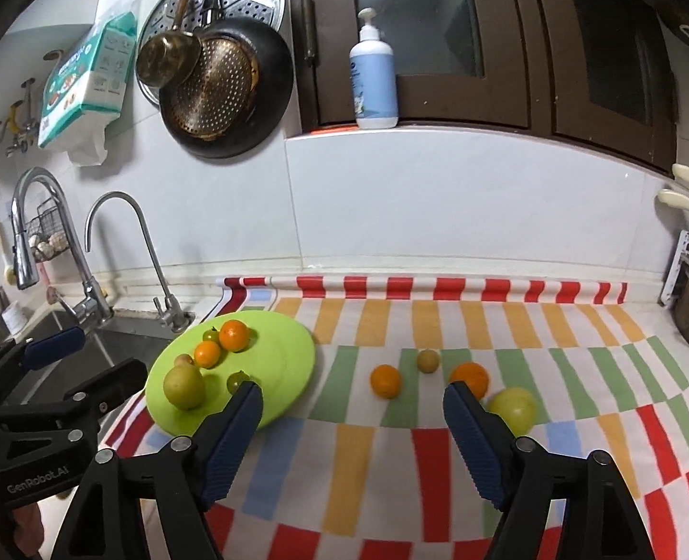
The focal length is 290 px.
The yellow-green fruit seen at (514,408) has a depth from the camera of 20.5 centimeters.
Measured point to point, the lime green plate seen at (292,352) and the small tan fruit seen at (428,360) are 15.8 centimeters apart.
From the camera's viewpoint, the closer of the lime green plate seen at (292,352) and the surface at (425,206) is the lime green plate seen at (292,352).
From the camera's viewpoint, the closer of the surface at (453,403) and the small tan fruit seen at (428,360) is the surface at (453,403).
